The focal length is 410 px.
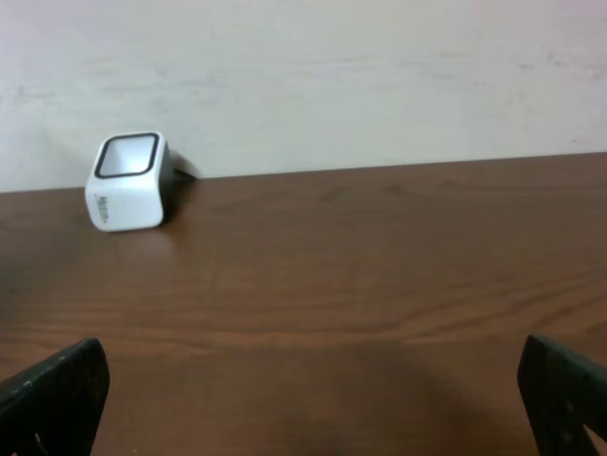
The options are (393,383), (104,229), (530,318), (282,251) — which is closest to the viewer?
(393,383)

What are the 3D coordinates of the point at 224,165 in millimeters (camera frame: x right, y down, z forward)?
(-119, -95, 623)

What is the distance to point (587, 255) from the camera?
15.73 inches

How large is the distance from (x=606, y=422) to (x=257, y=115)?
564 millimetres

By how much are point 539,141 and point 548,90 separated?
0.242 feet

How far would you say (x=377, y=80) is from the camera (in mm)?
559

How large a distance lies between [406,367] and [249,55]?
0.438 meters

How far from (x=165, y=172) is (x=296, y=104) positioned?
0.666 feet

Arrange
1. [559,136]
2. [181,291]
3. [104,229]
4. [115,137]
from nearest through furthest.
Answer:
[181,291], [104,229], [115,137], [559,136]

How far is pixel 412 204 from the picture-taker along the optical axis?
0.511 m

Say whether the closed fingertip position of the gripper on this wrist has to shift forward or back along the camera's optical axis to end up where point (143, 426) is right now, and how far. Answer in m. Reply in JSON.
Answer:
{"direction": "forward", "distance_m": 0.181}

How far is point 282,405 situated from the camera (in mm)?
281

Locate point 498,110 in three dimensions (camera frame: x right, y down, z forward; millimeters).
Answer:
(279, -167, 579)

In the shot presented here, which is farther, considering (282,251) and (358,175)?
(358,175)

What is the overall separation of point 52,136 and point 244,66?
306mm

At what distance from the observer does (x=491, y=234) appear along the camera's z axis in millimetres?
440

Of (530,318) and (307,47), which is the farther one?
(307,47)

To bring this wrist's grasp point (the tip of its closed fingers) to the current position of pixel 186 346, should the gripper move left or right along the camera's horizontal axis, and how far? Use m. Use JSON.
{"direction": "left", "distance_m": 0.096}

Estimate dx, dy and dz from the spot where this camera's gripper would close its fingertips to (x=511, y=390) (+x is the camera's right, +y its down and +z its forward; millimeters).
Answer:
(141, 76, 181)

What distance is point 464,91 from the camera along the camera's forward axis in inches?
22.29

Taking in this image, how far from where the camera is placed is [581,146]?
606 mm

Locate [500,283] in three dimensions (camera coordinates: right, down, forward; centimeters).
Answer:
(18.1, 5.0, 37.3)

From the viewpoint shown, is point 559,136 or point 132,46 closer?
point 132,46

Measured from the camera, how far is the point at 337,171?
2.011 feet

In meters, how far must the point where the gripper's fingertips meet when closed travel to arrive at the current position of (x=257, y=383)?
0.221

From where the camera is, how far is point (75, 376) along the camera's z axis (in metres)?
0.083

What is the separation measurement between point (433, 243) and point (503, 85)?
28.6 centimetres
